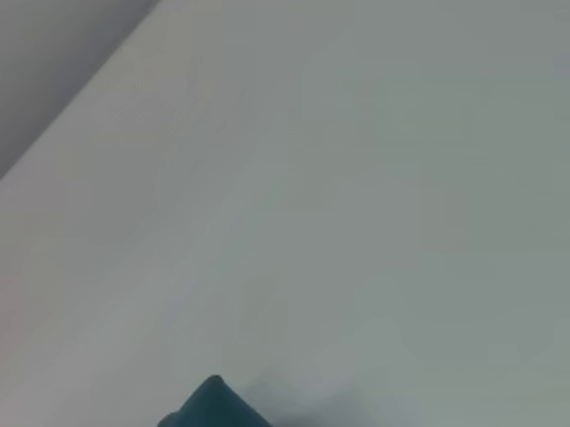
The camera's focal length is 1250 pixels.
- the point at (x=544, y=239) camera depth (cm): 41.8
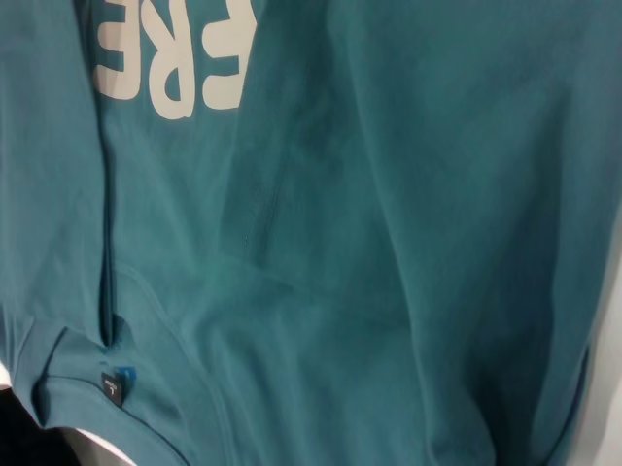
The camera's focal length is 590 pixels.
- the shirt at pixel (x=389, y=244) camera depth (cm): 18.9
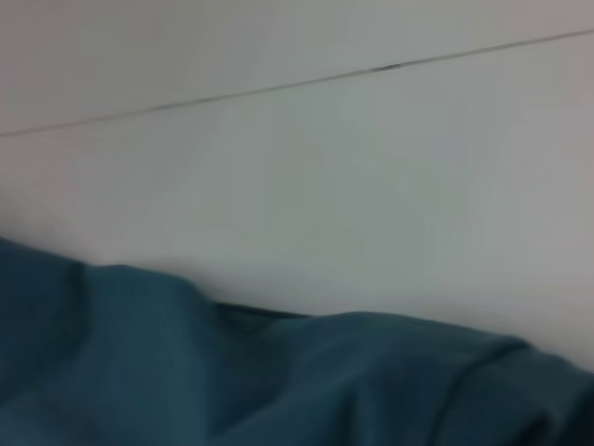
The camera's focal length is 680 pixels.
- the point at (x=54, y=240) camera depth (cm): 37.8
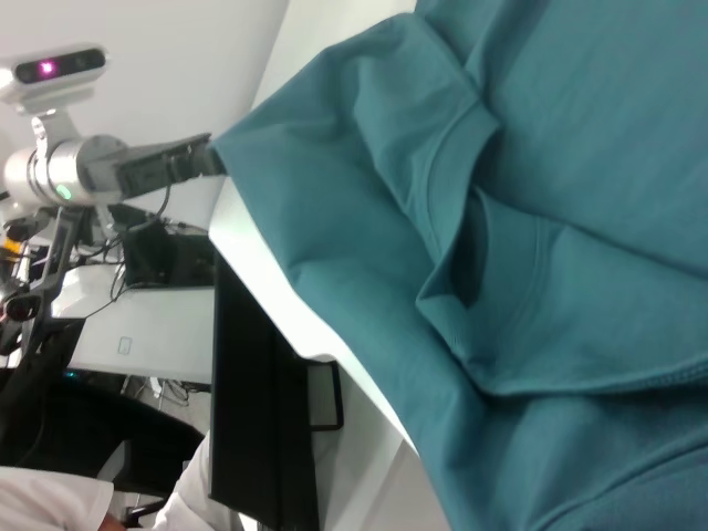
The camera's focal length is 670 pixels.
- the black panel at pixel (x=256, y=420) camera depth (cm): 77.6
